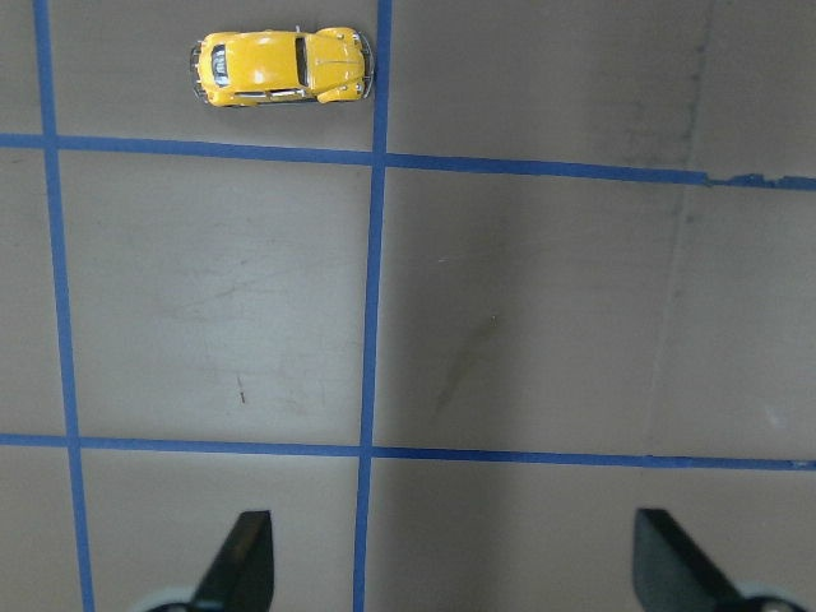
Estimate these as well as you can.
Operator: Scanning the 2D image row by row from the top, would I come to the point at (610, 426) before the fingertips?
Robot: Yes.
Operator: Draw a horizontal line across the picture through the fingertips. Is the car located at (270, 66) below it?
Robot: No.
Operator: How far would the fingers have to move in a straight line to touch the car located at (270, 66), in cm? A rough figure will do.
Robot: About 33 cm.
